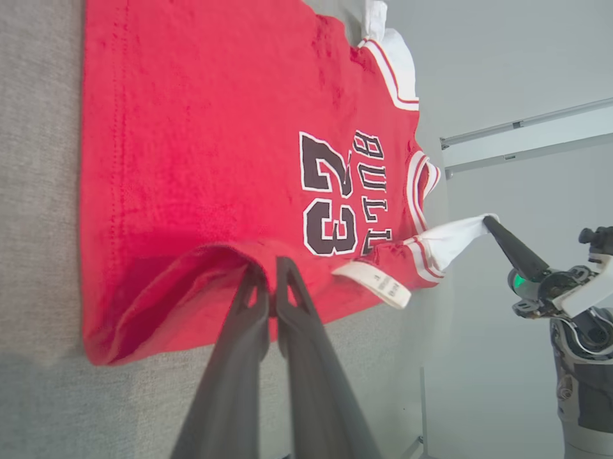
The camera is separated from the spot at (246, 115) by 17.8cm.
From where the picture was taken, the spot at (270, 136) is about 19.1cm away.
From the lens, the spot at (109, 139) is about 12.3cm away.
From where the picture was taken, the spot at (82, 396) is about 11.5cm away.
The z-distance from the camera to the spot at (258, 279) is 9.1cm.
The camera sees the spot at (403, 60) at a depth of 36.2cm.
